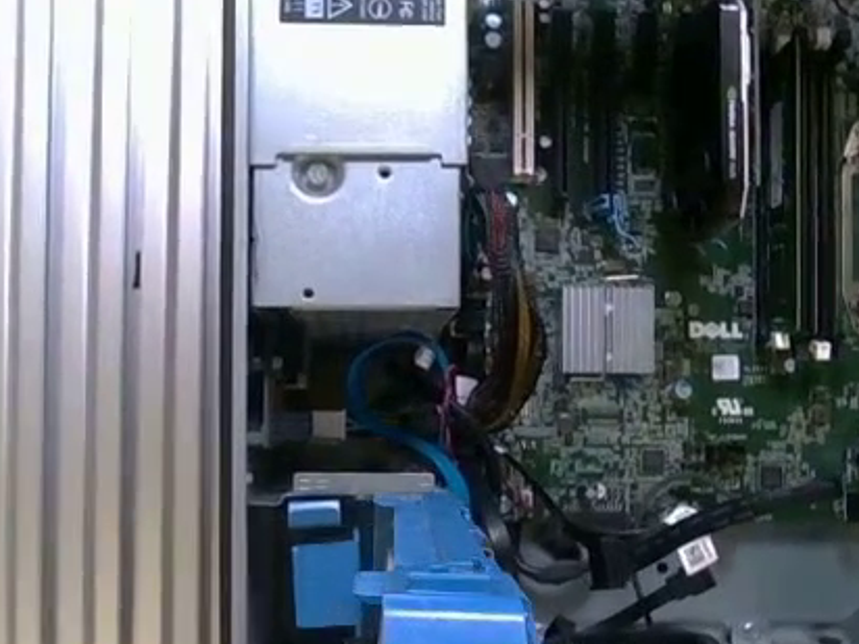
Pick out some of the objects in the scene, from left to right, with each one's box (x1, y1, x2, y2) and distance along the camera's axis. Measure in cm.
- blue cable: [346, 331, 469, 504]; 31.9 cm
- black cable: [448, 402, 505, 494]; 31.3 cm
- black cable: [511, 521, 588, 586]; 39.7 cm
- blue cable: [586, 192, 640, 250]; 38.0 cm
- black cable: [596, 569, 715, 629]; 36.4 cm

